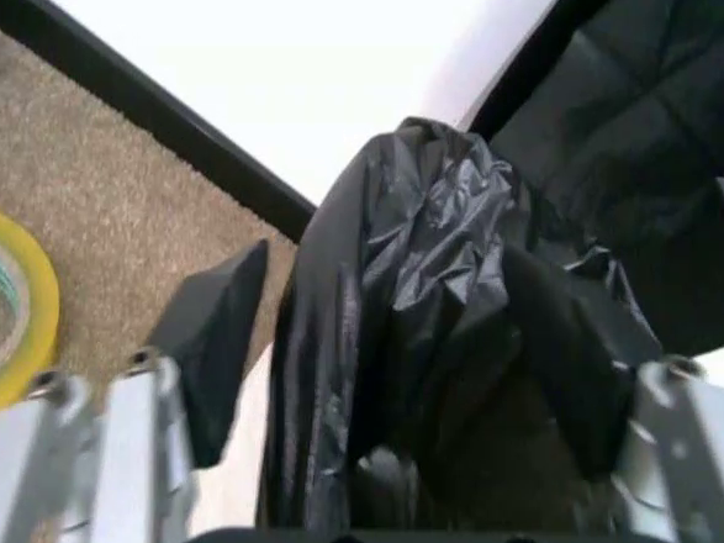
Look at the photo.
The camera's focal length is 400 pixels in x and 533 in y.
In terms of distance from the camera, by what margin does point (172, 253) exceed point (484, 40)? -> 2.7 inches
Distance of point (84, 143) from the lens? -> 14.4 inches
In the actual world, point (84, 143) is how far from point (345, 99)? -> 9.8 inches
